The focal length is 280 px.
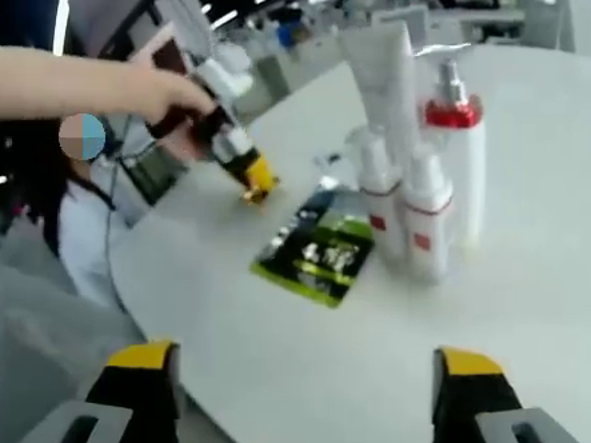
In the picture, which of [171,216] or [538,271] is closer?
[538,271]

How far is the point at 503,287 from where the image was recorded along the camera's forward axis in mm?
176

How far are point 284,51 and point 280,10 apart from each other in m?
1.59

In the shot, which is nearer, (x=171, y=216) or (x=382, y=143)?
(x=382, y=143)

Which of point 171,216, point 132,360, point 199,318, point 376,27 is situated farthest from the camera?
point 171,216

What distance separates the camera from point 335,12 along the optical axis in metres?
3.09

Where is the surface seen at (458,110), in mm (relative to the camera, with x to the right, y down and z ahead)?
(101, -69, 146)

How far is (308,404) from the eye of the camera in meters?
0.17

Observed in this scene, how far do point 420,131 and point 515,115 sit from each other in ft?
1.08

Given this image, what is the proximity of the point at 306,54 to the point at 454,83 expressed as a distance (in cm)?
289.3

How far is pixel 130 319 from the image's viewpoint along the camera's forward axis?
1.092 feet

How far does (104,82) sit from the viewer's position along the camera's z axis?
231 mm

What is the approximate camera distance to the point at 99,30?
0.57m

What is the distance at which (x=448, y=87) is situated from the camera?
0.14 meters

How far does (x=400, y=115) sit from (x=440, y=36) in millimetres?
2274

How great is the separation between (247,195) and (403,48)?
291 mm

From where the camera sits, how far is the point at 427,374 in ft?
0.52

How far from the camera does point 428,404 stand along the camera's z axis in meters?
0.14

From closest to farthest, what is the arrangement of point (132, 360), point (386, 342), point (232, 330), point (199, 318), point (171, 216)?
point (132, 360)
point (386, 342)
point (232, 330)
point (199, 318)
point (171, 216)

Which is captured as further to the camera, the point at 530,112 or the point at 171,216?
the point at 171,216

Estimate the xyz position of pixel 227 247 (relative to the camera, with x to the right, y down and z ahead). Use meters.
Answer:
(-0.088, 0.034, 0.358)

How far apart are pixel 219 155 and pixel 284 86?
10.628 feet

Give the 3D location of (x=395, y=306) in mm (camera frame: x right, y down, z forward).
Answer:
(80, 68, 209)
